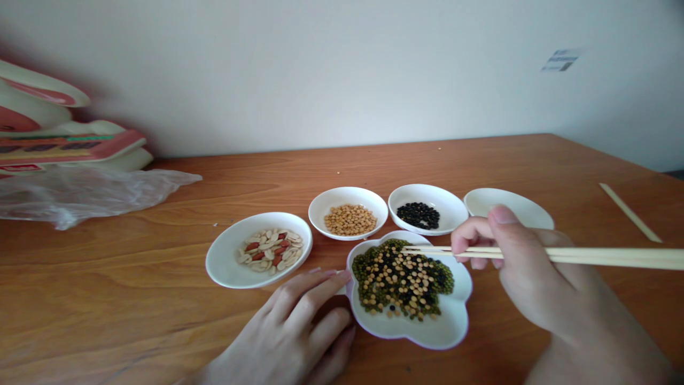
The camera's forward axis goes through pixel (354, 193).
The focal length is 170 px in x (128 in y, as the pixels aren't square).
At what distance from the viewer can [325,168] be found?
412 millimetres

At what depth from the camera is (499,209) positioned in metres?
0.124

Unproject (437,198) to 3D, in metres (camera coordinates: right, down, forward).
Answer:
(0.143, 0.012, 0.287)

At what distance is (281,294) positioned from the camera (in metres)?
0.154

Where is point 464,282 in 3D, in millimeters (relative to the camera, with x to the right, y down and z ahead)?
(136, 147, 205)

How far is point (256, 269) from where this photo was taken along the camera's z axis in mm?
219

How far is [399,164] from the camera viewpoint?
424 mm

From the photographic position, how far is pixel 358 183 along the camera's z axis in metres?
0.372

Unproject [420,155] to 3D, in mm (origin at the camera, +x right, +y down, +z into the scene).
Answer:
(175, -132, 444)

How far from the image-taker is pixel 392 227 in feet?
0.904

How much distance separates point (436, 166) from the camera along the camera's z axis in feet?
1.359

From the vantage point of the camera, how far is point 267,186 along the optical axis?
1.192ft

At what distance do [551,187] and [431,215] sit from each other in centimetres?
29.9

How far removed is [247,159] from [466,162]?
22.28 inches

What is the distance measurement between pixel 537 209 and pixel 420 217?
0.168 m

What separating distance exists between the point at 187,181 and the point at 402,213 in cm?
44.4
